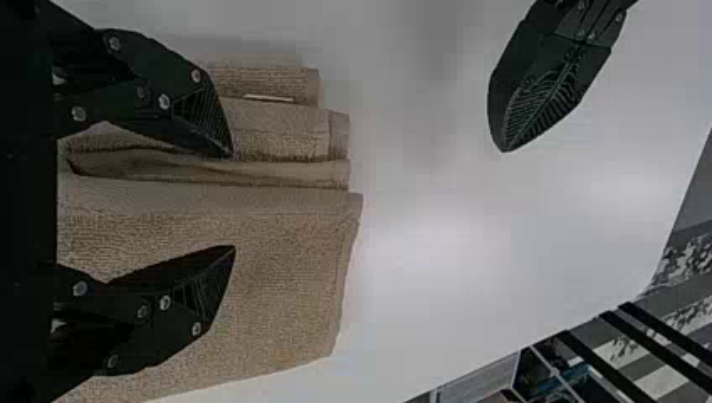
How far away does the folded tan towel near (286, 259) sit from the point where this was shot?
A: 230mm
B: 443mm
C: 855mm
A
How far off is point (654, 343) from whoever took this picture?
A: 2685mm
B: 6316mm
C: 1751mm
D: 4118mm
C
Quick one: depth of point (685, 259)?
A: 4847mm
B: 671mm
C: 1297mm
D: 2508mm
D
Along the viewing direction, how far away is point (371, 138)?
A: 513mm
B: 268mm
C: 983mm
B
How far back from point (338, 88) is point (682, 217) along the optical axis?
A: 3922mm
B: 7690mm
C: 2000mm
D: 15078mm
C
